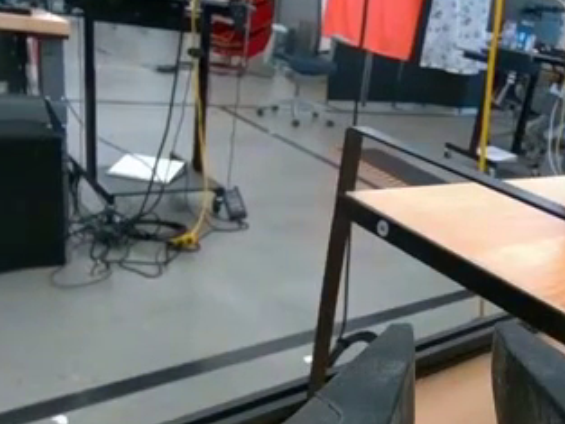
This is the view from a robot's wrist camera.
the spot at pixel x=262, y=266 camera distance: 8 feet
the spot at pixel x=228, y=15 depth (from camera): 8 feet
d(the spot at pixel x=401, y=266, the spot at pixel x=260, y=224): 2 feet
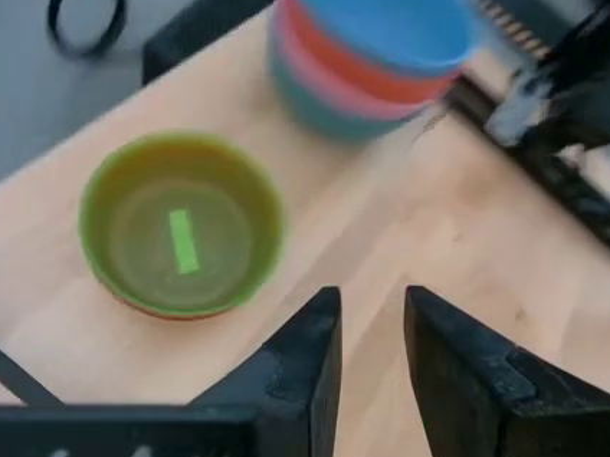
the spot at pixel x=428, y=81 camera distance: 1 foot
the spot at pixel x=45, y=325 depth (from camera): 1 foot
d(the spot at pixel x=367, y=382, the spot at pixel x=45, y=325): 1 foot
